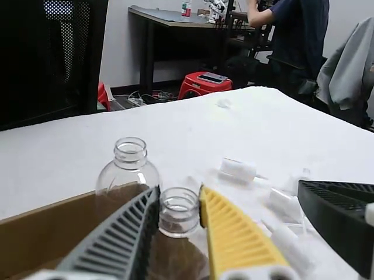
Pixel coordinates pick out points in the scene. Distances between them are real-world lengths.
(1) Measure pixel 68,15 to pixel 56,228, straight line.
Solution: 36.8 cm
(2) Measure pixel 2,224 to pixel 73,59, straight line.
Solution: 40.8 cm
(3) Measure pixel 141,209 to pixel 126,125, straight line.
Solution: 30.0 cm
